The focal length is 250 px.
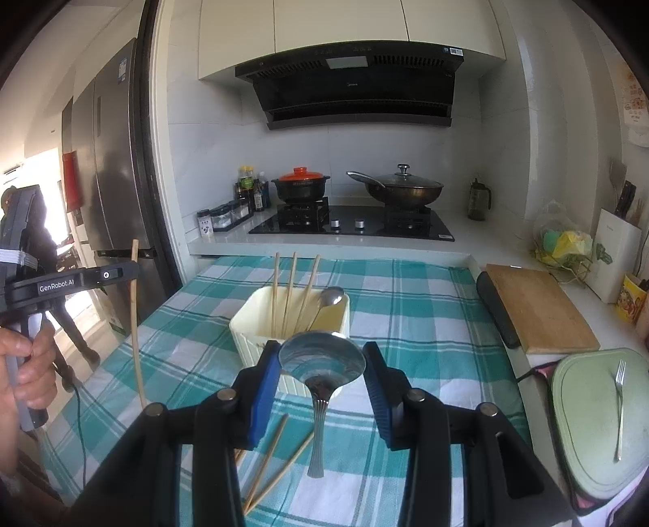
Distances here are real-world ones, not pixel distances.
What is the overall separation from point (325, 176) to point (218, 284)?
2.016 feet

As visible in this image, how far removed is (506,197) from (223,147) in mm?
1282

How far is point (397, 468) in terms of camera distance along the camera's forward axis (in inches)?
9.56

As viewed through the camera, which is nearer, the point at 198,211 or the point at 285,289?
the point at 285,289

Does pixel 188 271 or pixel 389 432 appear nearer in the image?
pixel 389 432

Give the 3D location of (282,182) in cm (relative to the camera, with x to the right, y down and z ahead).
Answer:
(-15.1, -39.5, 94.0)

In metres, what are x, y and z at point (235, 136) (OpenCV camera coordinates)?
(-0.449, -0.766, 1.109)

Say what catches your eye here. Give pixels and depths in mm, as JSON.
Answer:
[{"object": "cream utensil holder", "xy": [259, 324], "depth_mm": 406}, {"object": "spoon", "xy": [322, 358], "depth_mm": 108}]

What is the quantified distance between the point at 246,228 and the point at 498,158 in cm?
111.6

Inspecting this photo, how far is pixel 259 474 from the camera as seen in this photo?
244mm

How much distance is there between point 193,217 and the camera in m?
0.92

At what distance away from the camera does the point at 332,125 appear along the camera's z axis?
1067 mm

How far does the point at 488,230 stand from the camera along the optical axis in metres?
0.84

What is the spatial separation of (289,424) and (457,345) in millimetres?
338

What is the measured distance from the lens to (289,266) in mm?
766

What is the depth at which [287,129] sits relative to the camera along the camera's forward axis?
1124 millimetres

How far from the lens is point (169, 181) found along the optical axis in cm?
75.0

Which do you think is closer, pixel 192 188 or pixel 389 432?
pixel 389 432
